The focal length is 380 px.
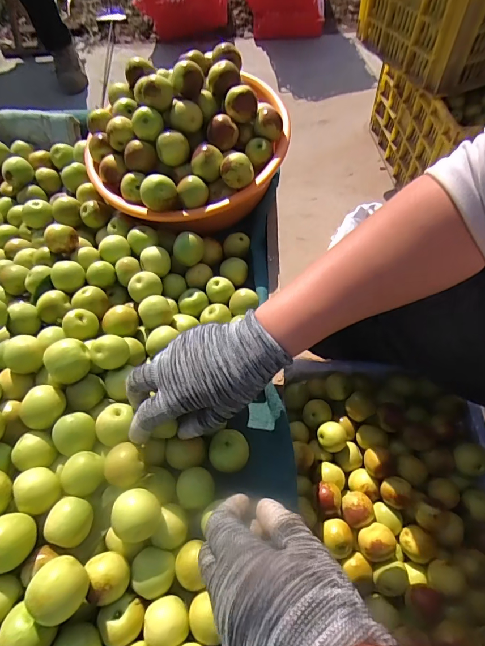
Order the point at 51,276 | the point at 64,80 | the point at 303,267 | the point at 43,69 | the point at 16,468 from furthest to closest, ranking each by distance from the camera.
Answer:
1. the point at 43,69
2. the point at 64,80
3. the point at 303,267
4. the point at 51,276
5. the point at 16,468

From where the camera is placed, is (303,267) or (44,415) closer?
(44,415)

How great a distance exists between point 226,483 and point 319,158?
3.849 ft

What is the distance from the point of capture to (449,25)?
76.5 cm

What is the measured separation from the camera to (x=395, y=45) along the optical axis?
3.085 ft

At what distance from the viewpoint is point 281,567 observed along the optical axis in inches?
8.17

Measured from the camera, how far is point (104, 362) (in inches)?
13.85

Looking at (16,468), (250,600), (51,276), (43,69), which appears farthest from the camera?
(43,69)

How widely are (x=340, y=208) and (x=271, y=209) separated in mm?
636

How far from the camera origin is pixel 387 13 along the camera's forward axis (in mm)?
916

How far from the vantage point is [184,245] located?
0.45 metres

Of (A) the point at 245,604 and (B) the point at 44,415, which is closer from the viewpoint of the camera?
(A) the point at 245,604

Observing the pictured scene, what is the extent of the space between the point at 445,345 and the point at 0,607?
1.396 feet

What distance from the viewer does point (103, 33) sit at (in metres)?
1.90

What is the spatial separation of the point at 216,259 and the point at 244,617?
1.212 feet

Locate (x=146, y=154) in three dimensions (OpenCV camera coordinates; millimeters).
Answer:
(-114, -201, 452)

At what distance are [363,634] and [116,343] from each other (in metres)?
0.28

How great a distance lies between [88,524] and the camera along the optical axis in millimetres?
304

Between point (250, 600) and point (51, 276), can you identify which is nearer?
point (250, 600)

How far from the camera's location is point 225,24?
176.9 centimetres

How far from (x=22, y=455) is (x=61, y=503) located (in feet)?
0.19

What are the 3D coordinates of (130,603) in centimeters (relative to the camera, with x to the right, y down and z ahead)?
(-8.6, 21.6, 29.1)

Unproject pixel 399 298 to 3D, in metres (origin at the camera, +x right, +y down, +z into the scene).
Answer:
(0.130, -0.020, 0.313)
